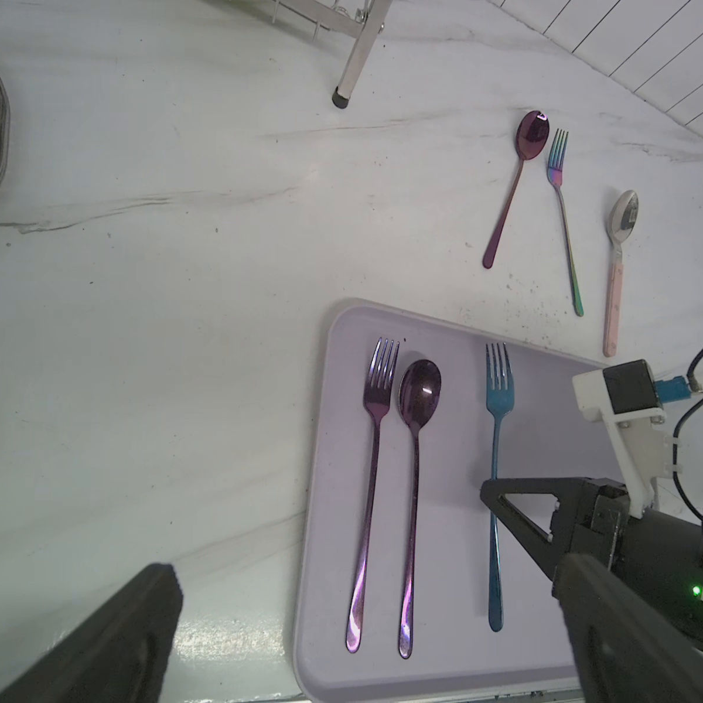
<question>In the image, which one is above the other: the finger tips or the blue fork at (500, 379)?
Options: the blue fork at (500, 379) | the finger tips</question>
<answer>the blue fork at (500, 379)</answer>
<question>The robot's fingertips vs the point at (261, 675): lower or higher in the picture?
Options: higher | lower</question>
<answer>higher</answer>
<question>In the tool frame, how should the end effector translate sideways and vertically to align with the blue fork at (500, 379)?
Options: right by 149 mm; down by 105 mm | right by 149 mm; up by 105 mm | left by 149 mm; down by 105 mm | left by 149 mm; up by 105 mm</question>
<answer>right by 149 mm; down by 105 mm</answer>
